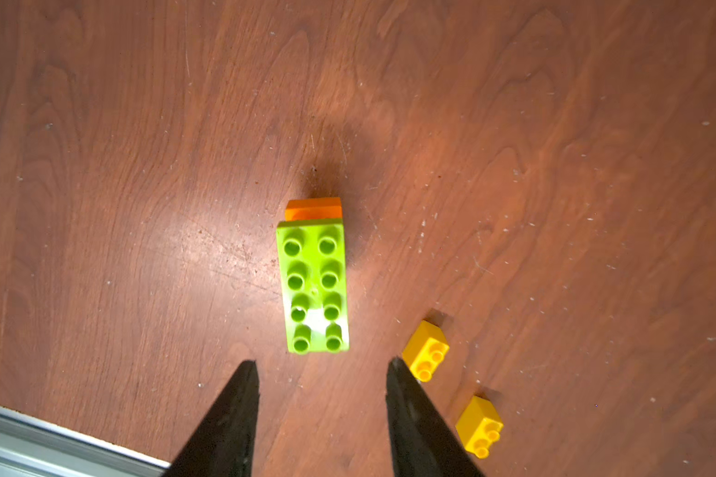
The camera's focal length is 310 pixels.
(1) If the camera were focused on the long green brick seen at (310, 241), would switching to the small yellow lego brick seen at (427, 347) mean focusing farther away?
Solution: yes
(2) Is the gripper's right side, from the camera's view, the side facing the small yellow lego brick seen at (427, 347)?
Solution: yes
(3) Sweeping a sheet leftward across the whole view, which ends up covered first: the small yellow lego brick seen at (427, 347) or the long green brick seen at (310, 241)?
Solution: the small yellow lego brick
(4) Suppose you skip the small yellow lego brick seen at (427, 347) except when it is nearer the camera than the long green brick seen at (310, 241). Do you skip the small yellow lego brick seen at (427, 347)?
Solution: yes
